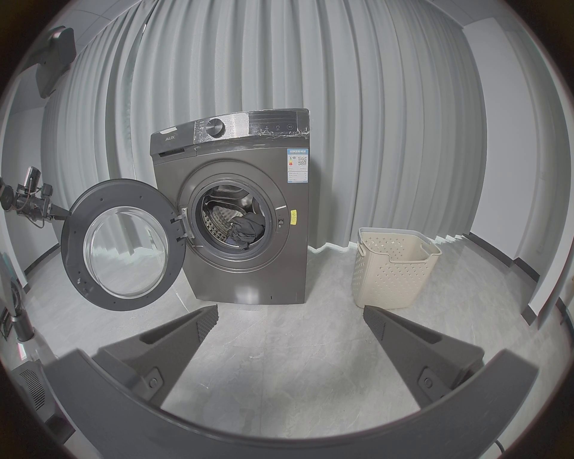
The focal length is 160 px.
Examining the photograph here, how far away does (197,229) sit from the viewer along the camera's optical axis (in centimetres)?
58.2

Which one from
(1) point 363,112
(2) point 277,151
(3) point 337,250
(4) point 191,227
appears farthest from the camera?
(3) point 337,250

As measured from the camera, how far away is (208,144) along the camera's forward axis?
1.449ft

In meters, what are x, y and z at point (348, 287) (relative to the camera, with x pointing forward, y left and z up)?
(0.858, -0.363, -0.350)

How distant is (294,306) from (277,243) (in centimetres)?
38.6

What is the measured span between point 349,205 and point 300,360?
1.03 meters

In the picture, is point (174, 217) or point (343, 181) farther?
point (343, 181)

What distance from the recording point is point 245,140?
0.44 m

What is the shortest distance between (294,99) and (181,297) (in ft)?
4.67

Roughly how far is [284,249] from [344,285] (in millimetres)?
517

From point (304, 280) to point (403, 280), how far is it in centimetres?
46.4

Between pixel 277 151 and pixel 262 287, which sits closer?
pixel 277 151

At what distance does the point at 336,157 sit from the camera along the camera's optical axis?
101.9cm

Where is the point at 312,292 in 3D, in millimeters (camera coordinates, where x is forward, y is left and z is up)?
(848, -146, -360)

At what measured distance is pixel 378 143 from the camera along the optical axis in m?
0.92

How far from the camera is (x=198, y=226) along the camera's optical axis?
0.59 meters

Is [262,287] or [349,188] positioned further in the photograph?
[349,188]

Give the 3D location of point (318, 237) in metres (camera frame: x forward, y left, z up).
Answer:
(1.236, -0.250, -0.065)

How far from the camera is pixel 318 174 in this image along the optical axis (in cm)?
103.0

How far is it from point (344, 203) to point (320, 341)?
3.053 ft

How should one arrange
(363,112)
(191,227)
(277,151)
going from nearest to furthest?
(277,151) → (191,227) → (363,112)

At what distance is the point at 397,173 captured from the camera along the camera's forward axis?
102.1 centimetres

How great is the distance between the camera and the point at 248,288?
0.70 meters
